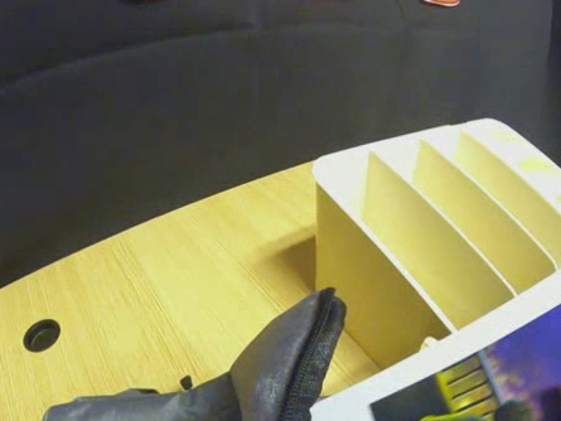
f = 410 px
Estimate the camera's range to the point at (446,136). (in cm) 50.0 centimeters.
What's the z-distance of the point at (143,276) from the camera? (in cm) 52.0 centimeters.
How far off is the point at (351,102) from whoever took this picture? (in cm) 67.9 centimeters.
What depth does the camera see the point at (363,276) at? (in cm) 36.9 centimeters.
